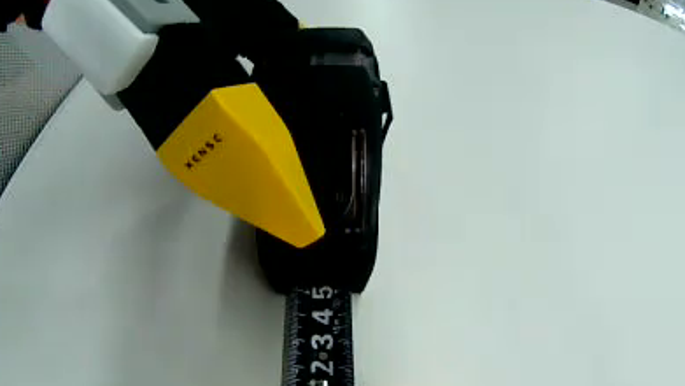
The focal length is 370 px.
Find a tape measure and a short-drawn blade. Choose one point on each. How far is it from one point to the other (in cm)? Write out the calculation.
Tape measure: pixel (338, 127), depth ≈ 11.2 cm
Short-drawn blade: pixel (317, 346), depth ≈ 11.8 cm
Gap across the image ≈ 7.0 cm
Depth gap = 11.8 - 11.2 = 0.6 cm
Total distance = sqrt(gap across the image^2 + depth gap^2) = sqrt(7.0^2 + 0.6^2) = 7.0 cm
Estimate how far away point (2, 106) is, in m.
0.236
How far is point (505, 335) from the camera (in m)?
0.130
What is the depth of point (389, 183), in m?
0.182
